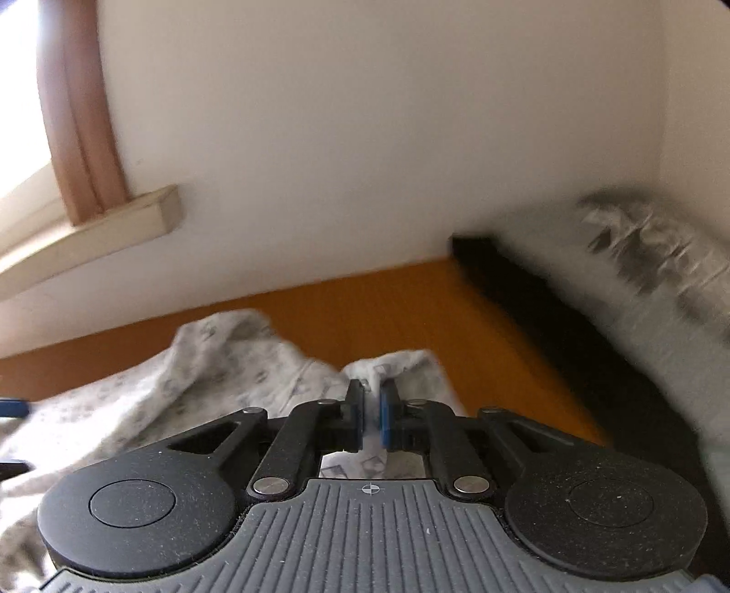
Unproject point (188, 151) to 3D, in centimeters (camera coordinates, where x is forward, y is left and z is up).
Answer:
(20.4, 13.4, 11.0)

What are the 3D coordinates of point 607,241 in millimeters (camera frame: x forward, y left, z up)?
(222, -185, 49)

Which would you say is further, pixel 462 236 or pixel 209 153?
pixel 462 236

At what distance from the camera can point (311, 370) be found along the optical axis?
17.1cm

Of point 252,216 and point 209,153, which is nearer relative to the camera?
point 209,153

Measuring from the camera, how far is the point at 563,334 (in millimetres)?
196

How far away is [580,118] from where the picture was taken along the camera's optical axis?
256 mm

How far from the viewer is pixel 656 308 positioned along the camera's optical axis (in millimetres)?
155

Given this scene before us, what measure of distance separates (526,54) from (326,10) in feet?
0.561

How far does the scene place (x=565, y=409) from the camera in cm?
16.6

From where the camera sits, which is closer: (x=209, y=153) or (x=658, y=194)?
(x=209, y=153)

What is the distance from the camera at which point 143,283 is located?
0.820ft

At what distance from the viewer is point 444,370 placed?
7.96 inches

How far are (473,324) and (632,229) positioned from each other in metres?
0.165

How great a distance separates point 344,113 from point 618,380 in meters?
0.250

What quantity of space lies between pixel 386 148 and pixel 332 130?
0.145ft

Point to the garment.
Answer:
[392,365]

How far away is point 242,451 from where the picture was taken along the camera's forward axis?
0.067m
